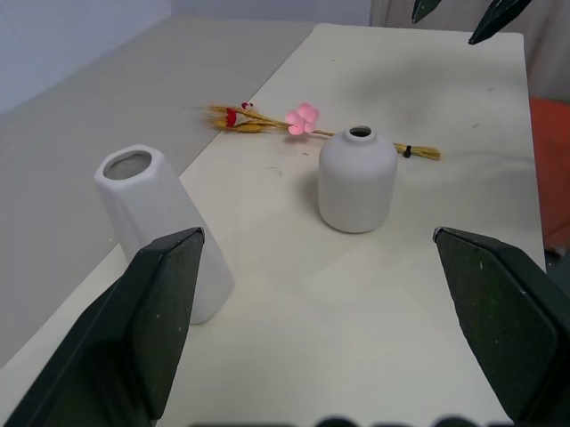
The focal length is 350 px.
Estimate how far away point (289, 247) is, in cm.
32.1
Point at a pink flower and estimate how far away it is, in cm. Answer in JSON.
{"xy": [301, 119], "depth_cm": 42.0}
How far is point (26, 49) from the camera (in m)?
0.564
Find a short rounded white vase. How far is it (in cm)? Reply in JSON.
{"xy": [357, 159], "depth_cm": 27.5}
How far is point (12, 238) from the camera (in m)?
0.357
